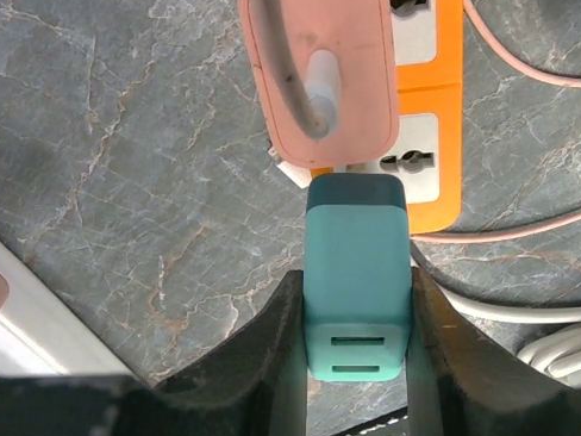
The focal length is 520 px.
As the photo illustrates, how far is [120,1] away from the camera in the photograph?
16.6 centimetres

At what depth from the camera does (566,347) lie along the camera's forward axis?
0.786ft

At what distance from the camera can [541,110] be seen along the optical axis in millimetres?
178

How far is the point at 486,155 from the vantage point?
192mm

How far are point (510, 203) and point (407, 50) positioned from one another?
0.10 metres

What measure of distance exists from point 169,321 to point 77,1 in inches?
5.92

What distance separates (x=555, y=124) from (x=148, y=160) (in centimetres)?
15.4

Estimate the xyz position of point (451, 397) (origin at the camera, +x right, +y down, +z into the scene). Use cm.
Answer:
(2.0, 2.2, 6.1)

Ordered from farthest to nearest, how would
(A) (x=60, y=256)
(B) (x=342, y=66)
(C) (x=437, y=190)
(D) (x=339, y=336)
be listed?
(A) (x=60, y=256), (C) (x=437, y=190), (D) (x=339, y=336), (B) (x=342, y=66)

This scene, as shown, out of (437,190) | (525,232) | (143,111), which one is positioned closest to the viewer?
(437,190)

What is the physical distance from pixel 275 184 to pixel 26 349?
4.94 inches

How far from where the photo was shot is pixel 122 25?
0.17 meters

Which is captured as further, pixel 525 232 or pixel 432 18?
pixel 525 232

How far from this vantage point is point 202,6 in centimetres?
16.5

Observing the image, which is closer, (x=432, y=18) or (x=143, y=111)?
(x=432, y=18)

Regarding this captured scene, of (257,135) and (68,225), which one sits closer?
(257,135)

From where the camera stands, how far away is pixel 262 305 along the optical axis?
0.25m

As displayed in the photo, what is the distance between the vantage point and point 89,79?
7.24 inches

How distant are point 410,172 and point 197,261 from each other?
0.11 m

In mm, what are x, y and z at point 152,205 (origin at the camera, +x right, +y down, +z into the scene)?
(-54, -5, 217)

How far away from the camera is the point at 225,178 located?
0.21 meters

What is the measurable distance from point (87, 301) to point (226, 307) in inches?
2.51

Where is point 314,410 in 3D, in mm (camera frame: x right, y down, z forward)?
(16, 115, 310)
